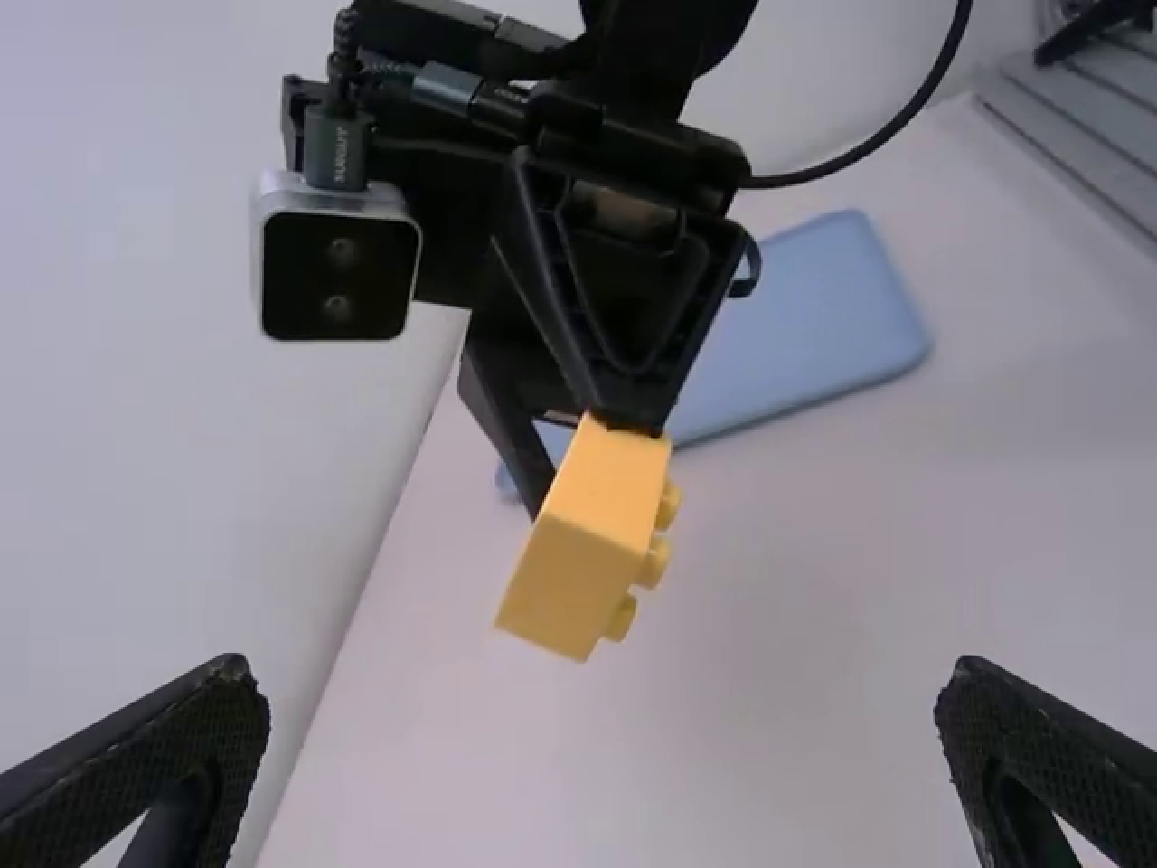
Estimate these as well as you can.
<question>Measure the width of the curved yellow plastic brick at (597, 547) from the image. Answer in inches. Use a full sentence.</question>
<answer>The curved yellow plastic brick at (597, 547) is approximately 0.9 in in width.</answer>
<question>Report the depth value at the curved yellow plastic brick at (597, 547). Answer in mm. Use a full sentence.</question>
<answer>From where the picture was taken, the curved yellow plastic brick at (597, 547) is about 114 mm away.</answer>
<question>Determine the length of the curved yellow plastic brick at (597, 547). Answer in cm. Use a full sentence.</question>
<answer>At its longest, the curved yellow plastic brick at (597, 547) measures roughly 4.3 cm.</answer>
